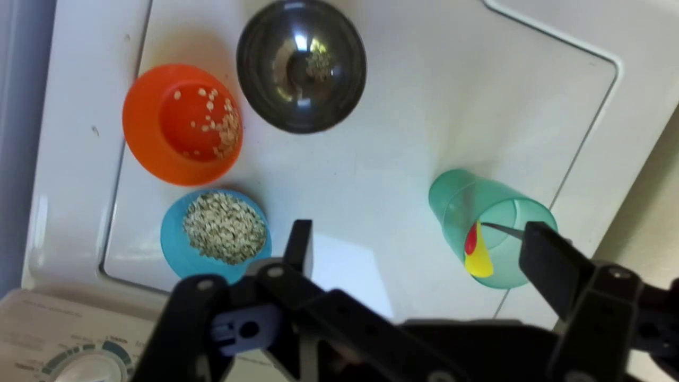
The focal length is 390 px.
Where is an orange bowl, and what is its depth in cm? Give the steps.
Position in the image: (182, 122)
Opposite edges: (177, 64), (187, 185)
Apparent span = sqrt((187 - 177)^2 + (185 - 64)^2) = 121 px
True span: about 12.2 cm
Distance = focal length * true span / apparent span = 390 * 12.2 / 121 = 39.3 cm
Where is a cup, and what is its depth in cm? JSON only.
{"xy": [470, 199], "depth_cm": 35.9}
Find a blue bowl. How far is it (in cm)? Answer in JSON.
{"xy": [189, 264], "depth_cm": 45.5}
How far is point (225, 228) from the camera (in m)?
0.449
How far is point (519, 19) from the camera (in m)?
0.422
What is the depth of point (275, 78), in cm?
38.5
